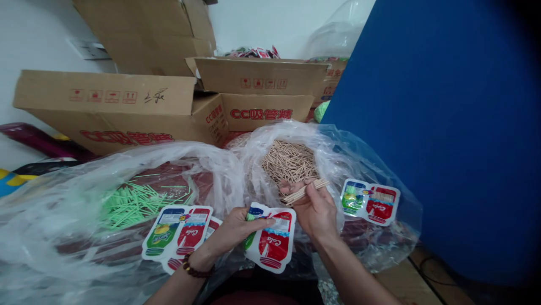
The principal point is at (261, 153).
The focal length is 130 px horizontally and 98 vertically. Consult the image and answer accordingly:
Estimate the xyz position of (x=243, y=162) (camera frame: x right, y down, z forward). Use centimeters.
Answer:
(-5.4, 3.5, 39.1)

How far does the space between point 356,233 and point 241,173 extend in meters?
0.365

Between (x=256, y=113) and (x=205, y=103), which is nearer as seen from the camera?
(x=205, y=103)

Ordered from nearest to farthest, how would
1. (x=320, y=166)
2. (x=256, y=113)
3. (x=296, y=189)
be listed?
1. (x=296, y=189)
2. (x=320, y=166)
3. (x=256, y=113)

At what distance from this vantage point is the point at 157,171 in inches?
19.50

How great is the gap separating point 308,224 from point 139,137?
1.870 feet

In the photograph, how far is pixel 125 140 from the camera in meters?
0.447

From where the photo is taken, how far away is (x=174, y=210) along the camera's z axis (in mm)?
358

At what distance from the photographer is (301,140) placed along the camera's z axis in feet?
1.487

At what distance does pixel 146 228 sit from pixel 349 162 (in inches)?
23.48

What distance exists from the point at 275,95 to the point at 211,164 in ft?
1.523

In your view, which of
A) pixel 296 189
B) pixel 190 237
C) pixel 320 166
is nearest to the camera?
pixel 296 189

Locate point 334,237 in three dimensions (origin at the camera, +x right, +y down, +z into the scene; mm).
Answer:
(116, 177, 211)

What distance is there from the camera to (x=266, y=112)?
0.640 metres

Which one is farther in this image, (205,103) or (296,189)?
(205,103)

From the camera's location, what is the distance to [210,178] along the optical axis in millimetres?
459

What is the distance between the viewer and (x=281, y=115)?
65.6cm

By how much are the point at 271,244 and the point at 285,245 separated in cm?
2.5

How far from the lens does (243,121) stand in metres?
0.688

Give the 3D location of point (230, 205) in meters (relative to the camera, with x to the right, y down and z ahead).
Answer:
(-0.091, 0.199, 0.380)

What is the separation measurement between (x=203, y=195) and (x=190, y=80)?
43.6cm

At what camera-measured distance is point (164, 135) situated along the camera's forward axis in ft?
1.375

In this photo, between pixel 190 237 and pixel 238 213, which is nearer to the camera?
pixel 238 213
